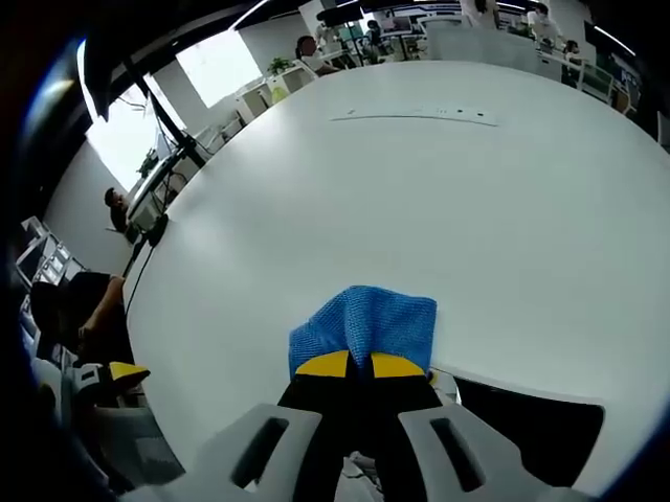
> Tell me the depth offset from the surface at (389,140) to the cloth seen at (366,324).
-16.1 cm.
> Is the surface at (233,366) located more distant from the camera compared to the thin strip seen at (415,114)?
No.
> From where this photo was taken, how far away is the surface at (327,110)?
42.2 cm.
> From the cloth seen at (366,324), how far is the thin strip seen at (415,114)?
33.9 cm.
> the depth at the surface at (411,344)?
10.6 cm.
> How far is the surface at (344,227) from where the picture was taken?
20.4 cm.
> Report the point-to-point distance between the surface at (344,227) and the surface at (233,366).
16.6 cm.
